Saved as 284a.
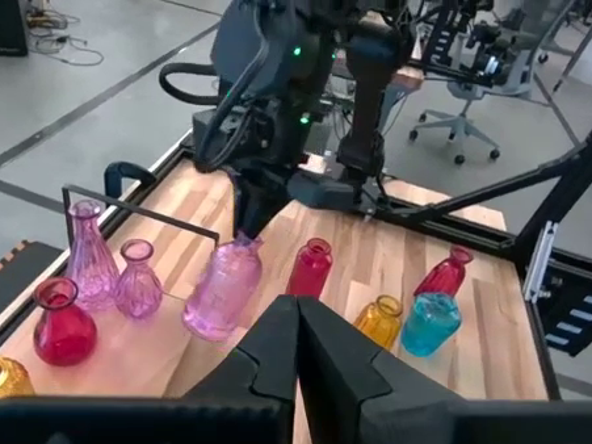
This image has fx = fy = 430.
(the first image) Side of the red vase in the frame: left.
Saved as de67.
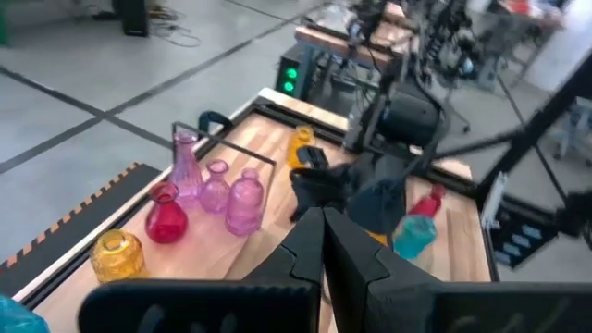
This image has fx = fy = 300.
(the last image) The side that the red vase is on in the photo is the left.
